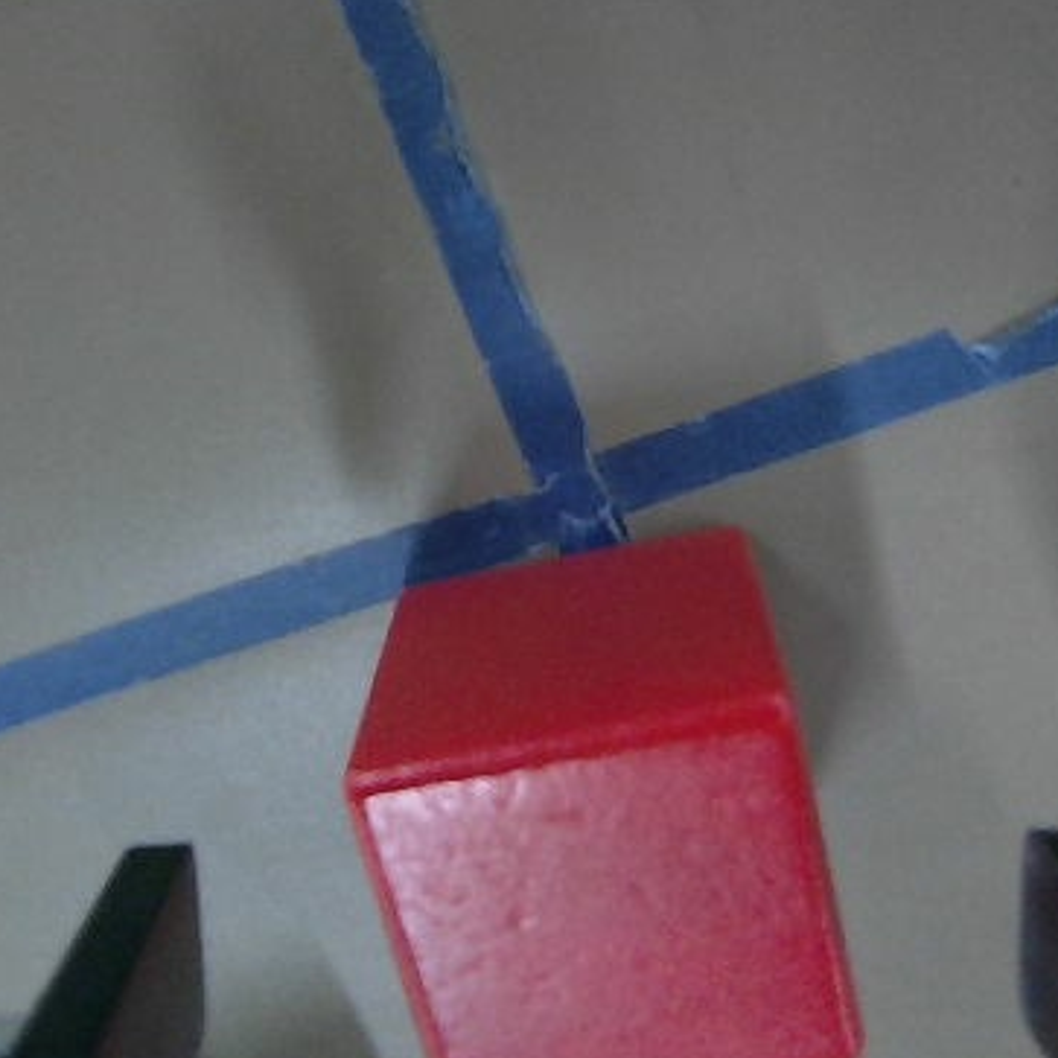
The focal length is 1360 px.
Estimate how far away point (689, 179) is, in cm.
17.5
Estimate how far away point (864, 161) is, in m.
0.173
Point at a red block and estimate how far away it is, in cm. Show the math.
Pixel: (584, 788)
Opposite edges: (374, 878), (808, 789)
Span in the image = sqrt((808 - 374)^2 + (878 - 789)^2) = 443 px
Real span ≈ 4.9 cm
Depth = focal length * real span / span in the image = 1360 * 4.9 / 443 = 15.0 cm
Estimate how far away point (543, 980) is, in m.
0.152
